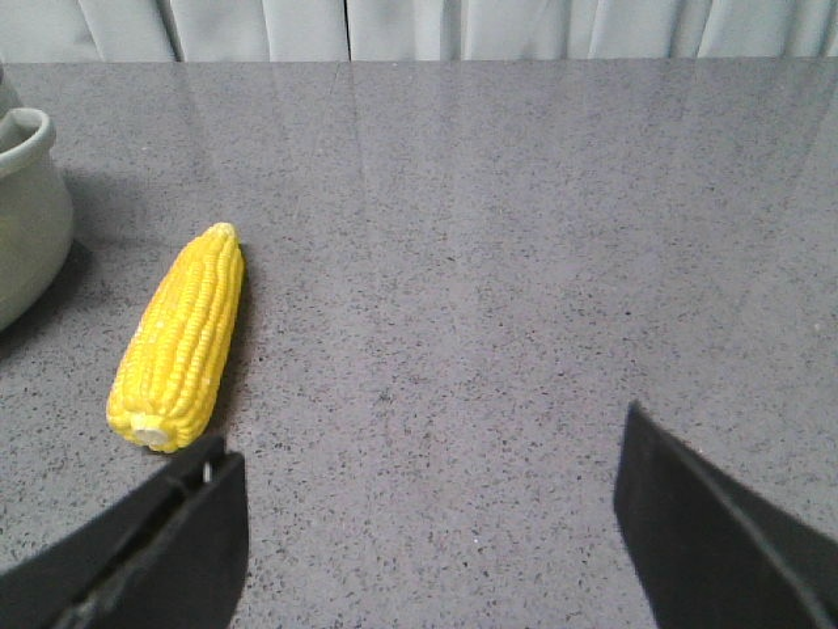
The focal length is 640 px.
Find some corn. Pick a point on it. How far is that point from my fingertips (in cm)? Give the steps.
Where the fingertips would meet: at (431, 476), depth ≈ 11.7 cm
Corn: at (164, 389), depth ≈ 32.1 cm
Ahead = object depth - fingertip depth = 32.1 - 11.7 = 20.4 cm
Right of the fingertips ≈ -12.7 cm
Down from the fingertips ≈ 1.3 cm
Total distance = sqrt(ahead^2 + right^2 + down^2) = sqrt(20.4^2 + (-12.7)^2 + 1.3^2) = 24.1 cm
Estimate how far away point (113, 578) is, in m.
0.073
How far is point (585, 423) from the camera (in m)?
0.352
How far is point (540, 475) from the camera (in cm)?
32.9
